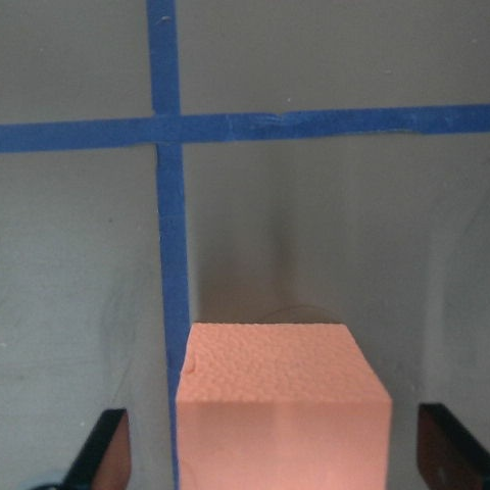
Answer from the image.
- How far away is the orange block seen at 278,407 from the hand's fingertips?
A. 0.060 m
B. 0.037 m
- B
